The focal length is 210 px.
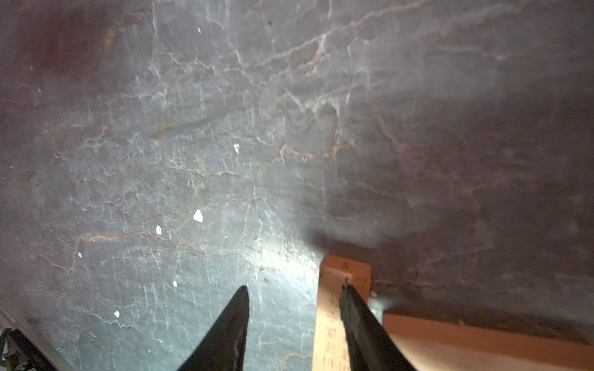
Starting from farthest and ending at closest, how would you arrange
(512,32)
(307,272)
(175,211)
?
(175,211) > (307,272) > (512,32)

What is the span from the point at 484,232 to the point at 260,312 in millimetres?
131

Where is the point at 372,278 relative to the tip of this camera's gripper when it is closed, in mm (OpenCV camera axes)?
(41, -3, 15)

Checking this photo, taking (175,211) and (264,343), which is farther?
(175,211)

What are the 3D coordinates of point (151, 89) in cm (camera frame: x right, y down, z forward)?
(-11.3, -6.8, 16.5)

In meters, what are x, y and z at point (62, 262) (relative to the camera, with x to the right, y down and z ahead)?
(-0.279, 0.091, 0.251)

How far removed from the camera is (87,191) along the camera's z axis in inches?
8.50

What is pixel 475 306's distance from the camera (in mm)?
94

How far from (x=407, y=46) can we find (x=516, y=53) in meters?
0.040

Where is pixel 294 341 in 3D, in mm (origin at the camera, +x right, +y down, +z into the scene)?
(0, 94, 132)

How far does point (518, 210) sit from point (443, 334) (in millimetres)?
59

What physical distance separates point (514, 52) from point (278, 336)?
0.180 m

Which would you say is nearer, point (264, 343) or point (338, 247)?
point (338, 247)

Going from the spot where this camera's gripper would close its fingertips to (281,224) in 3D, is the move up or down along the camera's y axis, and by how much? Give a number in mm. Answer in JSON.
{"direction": "up", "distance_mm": 26}

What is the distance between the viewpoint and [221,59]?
13.7 centimetres

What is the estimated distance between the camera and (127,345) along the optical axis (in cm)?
21.0

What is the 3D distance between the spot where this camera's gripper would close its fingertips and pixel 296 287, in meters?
0.035

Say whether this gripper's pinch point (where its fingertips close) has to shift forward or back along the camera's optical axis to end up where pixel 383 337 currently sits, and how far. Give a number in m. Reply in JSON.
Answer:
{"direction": "back", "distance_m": 0.029}

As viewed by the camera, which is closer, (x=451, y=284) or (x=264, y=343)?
(x=451, y=284)

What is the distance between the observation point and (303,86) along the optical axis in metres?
0.117

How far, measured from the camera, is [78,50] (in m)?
0.201

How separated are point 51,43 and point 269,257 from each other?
1.032ft

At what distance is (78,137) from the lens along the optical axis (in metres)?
0.215

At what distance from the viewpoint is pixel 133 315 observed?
201 mm

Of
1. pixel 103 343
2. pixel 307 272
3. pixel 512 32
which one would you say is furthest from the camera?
pixel 103 343

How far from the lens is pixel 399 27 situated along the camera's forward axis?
0.097m

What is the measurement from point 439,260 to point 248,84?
136 millimetres
